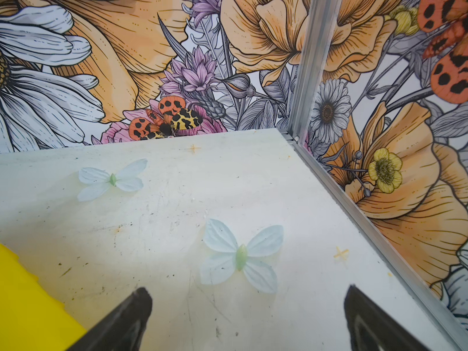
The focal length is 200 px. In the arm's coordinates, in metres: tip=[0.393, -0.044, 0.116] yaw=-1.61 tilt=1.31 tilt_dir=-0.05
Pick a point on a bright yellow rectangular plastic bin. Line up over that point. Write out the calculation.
Bright yellow rectangular plastic bin: at (20, 319)
Spot straight below the gripper: (239, 350)
Offset right in the image ≈ -0.129 m
Offset up in the image ≈ 0.000 m
Image right, in the arm's axes = (cos(yaw), sin(yaw)) = (cos(-1.61), sin(-1.61)) = (-0.039, -0.999)
Image up, in the arm's axes = (-sin(yaw), cos(yaw)) = (0.999, -0.039)
Move = offset right * image right + offset up * image up = -0.129 * (-0.039, -0.999) + 0.000 * (0.999, -0.039) = (0.005, 0.129) m
Target = tip + move = (0.393, -0.044) + (0.005, 0.129) = (0.398, 0.085) m
Distance to move = sqrt(0.005^2 + 0.129^2) = 0.129 m
Lined up to begin with (within 0.02 m)? 0.129 >= 0.02, so no
